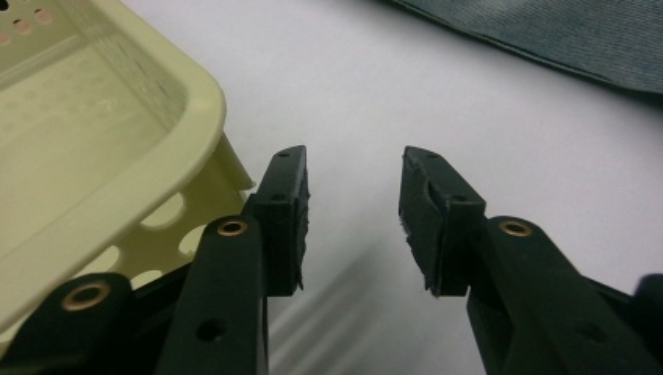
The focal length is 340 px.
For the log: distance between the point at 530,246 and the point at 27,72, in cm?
32.5 cm

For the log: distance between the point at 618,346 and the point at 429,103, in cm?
13.5 cm

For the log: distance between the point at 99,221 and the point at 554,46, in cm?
19.1 cm

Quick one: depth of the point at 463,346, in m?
0.107 m

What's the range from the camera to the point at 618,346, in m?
0.047 m

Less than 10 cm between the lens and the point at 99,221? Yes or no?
yes

